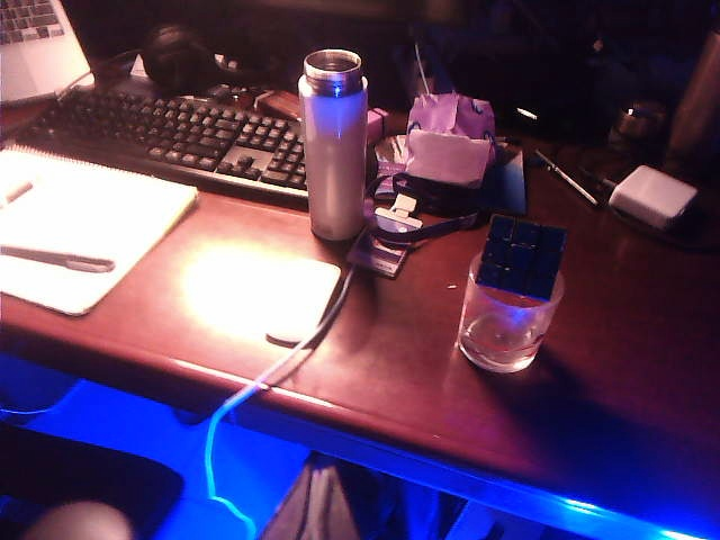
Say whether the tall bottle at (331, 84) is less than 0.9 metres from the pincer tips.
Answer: yep
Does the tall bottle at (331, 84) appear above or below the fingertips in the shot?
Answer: above
